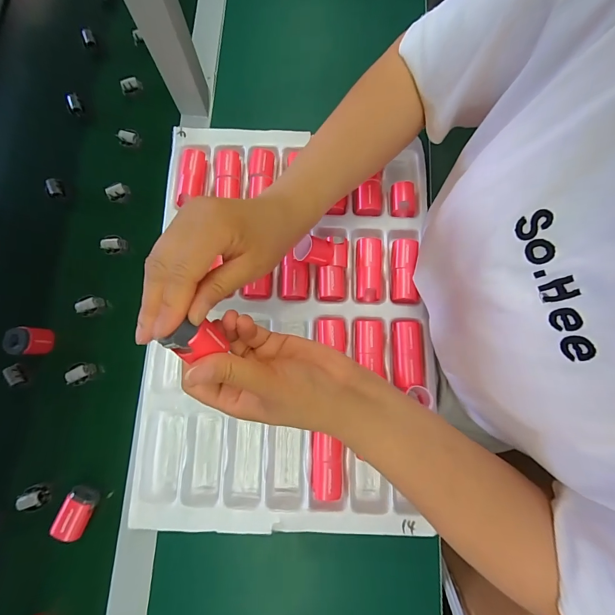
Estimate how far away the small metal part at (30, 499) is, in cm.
36.3
